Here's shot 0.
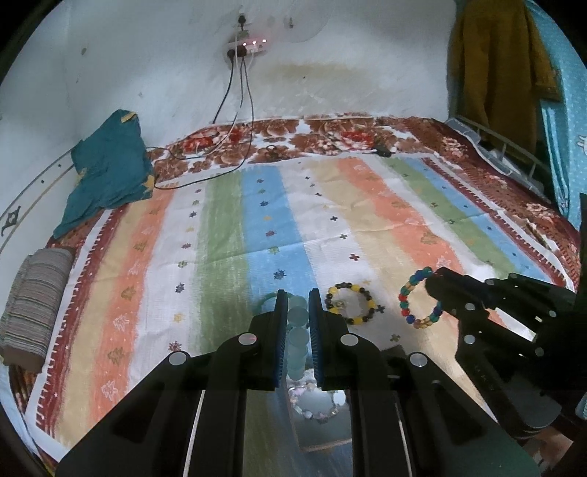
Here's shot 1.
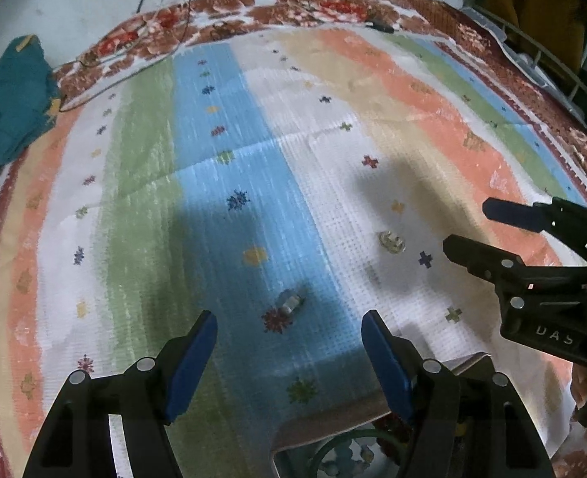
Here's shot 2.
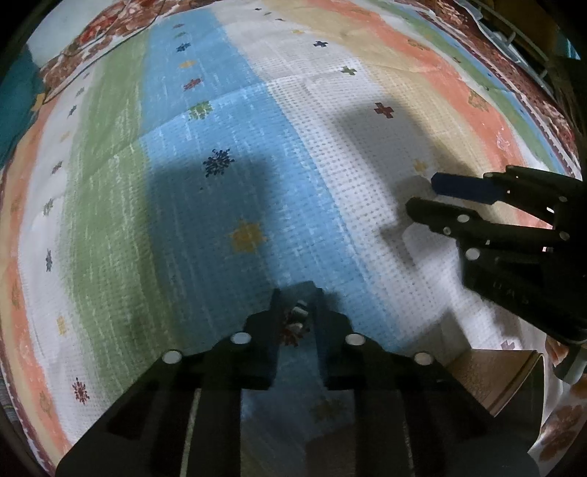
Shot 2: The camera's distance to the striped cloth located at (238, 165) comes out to 14.1 cm.
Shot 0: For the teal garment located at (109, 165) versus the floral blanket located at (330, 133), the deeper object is the floral blanket.
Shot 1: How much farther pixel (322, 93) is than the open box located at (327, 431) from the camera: 21.6 cm.
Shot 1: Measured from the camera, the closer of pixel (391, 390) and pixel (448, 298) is pixel (391, 390).
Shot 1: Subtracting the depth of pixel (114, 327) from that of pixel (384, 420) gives -3.2 cm.
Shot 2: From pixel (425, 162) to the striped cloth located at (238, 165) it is 14.1 cm.
